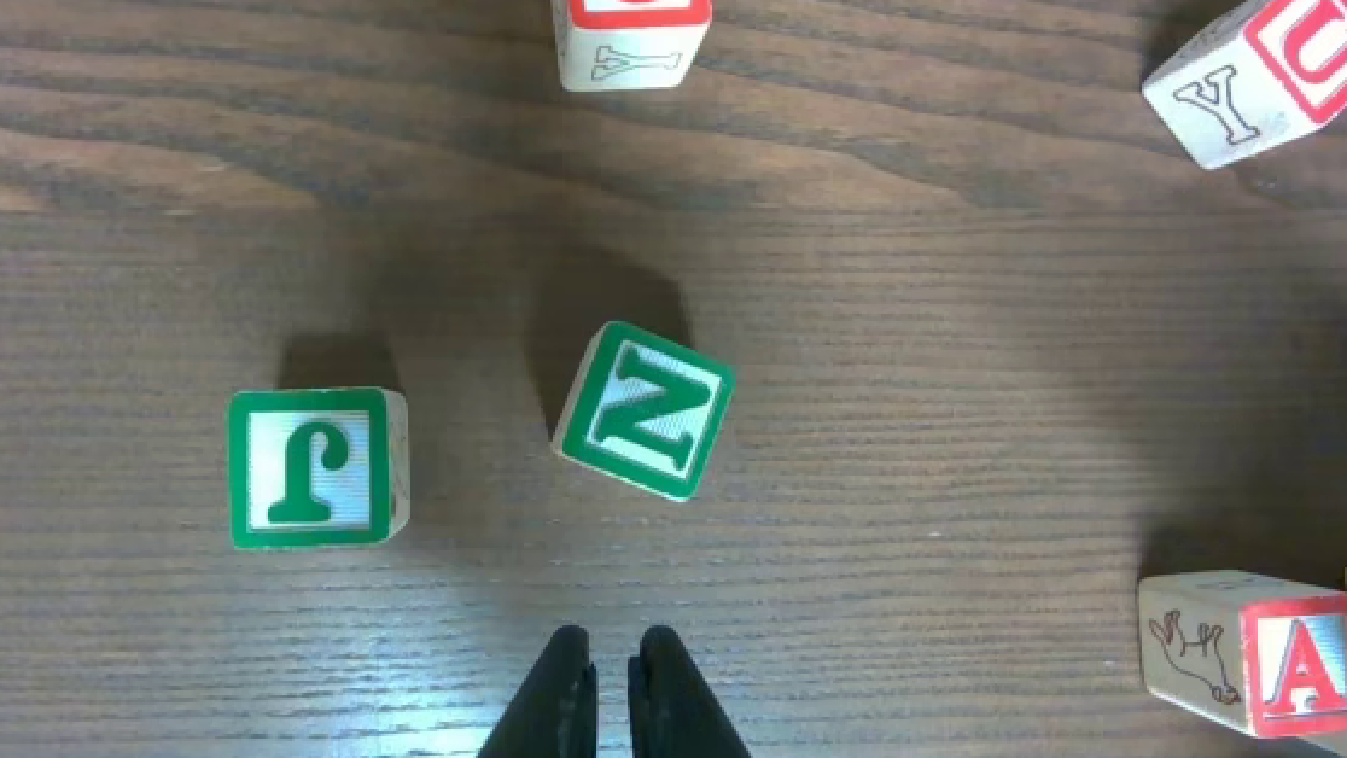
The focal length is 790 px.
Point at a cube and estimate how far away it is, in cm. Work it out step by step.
Pixel: (319, 440)
Opposite edges: (316, 389), (322, 543)
Size in pixels = √((322 − 316)² + (543 − 389)²) = 154 px
True size ≈ 2.9 cm
Depth = focal length × true size ÷ size in pixels = 790 × 2.9 ÷ 154 = 14.9 cm
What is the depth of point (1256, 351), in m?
0.21
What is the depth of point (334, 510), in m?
0.15
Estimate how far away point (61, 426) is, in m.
0.17
